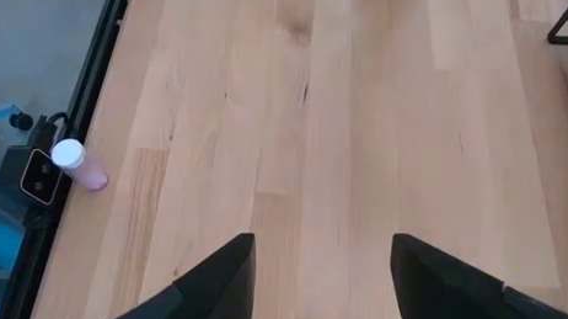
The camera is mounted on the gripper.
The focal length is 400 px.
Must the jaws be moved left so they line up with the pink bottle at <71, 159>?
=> yes
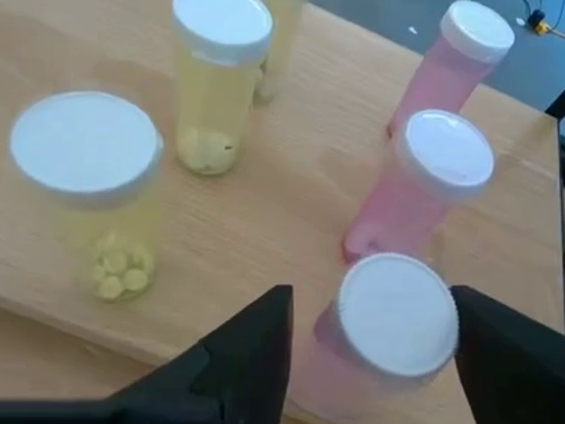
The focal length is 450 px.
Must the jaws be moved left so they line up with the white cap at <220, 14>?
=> yes
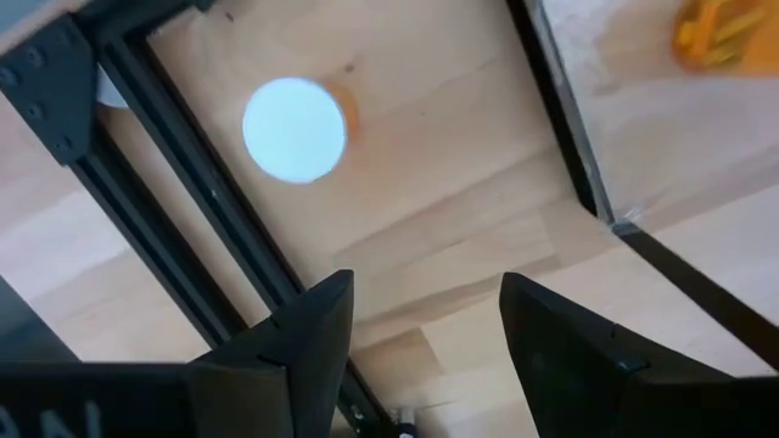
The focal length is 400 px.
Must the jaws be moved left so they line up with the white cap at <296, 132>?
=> yes
